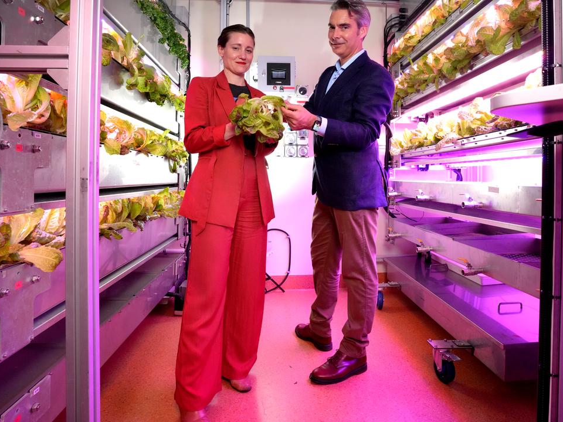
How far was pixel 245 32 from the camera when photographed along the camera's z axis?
5.29ft

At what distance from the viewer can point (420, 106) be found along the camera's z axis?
121 inches

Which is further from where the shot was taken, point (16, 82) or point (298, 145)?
point (298, 145)

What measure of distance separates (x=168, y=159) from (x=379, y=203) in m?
1.97

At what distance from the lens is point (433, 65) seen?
2.56m

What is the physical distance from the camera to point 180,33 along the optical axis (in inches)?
132

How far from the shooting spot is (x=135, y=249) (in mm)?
2296

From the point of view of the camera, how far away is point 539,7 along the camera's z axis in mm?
1558

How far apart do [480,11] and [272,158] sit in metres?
2.10

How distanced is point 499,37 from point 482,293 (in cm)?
162

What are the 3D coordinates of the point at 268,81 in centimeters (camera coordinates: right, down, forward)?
(-12, -123, 332)

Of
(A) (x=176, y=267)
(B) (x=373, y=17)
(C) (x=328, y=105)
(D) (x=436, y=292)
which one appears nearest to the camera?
(C) (x=328, y=105)

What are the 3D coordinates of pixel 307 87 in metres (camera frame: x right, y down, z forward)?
(0.28, -1.28, 3.61)

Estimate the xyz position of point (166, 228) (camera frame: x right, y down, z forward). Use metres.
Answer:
(-0.93, 0.15, 2.92)

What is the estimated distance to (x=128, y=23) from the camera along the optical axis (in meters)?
2.28

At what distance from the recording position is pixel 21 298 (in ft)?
3.76

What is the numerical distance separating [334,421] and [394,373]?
21.5 inches

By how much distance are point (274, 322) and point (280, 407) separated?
1.06m

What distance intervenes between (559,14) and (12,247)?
1.94 m

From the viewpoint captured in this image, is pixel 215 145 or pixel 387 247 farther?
pixel 387 247

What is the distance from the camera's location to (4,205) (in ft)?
3.55

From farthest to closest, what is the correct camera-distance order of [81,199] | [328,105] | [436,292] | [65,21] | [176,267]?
[176,267], [436,292], [328,105], [65,21], [81,199]
